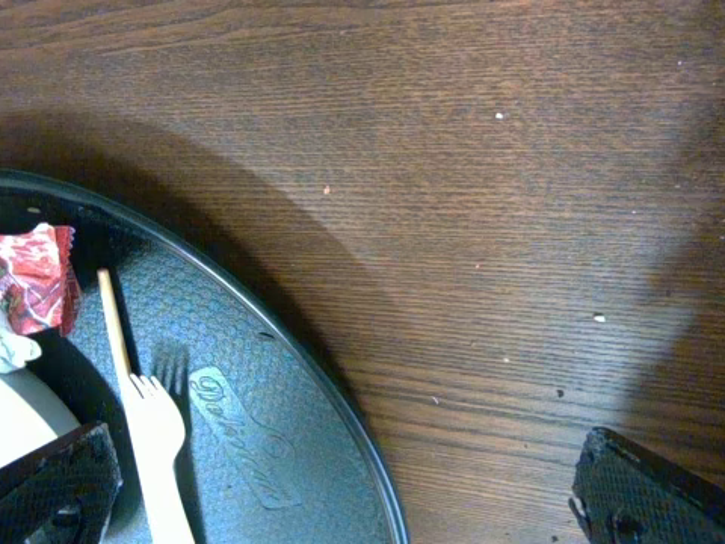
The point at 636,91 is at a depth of 148 millimeters.
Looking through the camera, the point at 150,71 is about 188 millimeters away.
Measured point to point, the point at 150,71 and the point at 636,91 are 172 millimeters apart.
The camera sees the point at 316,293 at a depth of 203 millimeters.
